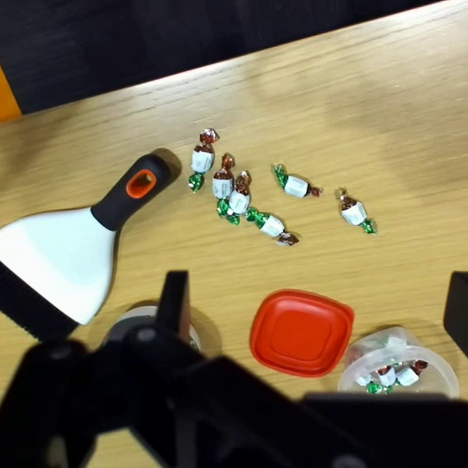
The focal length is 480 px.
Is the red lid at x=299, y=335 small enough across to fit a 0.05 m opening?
No.
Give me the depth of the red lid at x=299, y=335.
57.4 cm.
